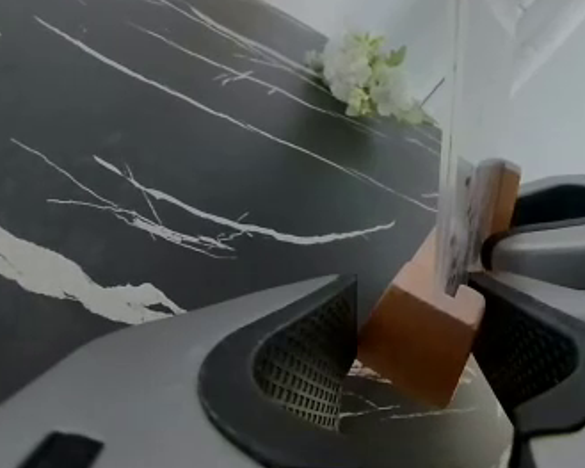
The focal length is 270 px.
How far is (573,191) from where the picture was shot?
0.112m

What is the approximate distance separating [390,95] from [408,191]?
0.117 m

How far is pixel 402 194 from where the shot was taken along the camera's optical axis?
0.245 metres

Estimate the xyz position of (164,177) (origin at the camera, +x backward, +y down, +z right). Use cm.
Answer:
(-15.4, -2.7, -7.2)

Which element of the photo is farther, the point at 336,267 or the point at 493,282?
the point at 336,267

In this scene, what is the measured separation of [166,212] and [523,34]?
0.819 meters

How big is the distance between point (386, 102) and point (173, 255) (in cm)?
26.1

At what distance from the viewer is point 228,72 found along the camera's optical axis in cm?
23.4

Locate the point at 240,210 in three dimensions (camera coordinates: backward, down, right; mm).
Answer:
(-163, -12, -29)

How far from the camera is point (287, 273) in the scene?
0.154m

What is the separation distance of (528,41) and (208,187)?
0.783 meters

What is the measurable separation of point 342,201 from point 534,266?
139 mm

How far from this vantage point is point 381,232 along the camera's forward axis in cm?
20.2

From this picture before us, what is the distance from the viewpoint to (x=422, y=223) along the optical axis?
0.761ft

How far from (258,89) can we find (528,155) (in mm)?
898

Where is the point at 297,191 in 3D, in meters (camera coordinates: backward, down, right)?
(-0.191, -0.029, 0.003)

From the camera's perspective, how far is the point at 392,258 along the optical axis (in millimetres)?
190

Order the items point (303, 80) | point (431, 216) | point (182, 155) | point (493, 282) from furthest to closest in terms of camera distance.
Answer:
point (303, 80) > point (431, 216) > point (182, 155) > point (493, 282)

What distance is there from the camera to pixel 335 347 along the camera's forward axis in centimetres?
11.3

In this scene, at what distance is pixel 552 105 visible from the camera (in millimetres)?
503

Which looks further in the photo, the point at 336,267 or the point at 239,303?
the point at 336,267

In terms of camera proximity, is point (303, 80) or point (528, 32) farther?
point (528, 32)

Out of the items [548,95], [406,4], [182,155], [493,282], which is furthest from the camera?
[406,4]
